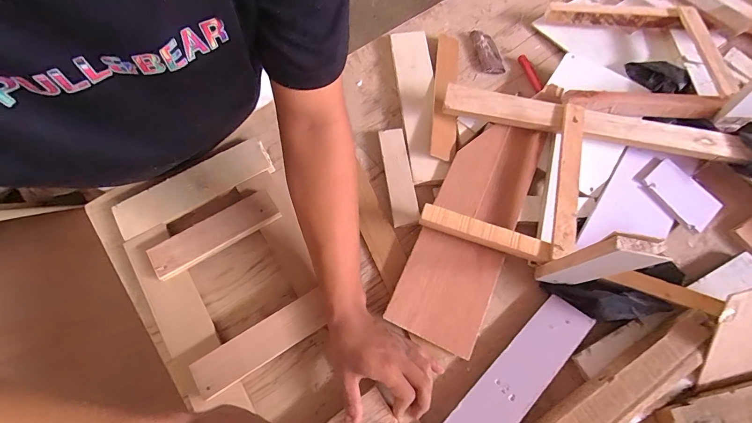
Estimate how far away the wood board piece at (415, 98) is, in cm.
62.7
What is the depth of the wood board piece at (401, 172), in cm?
57.2
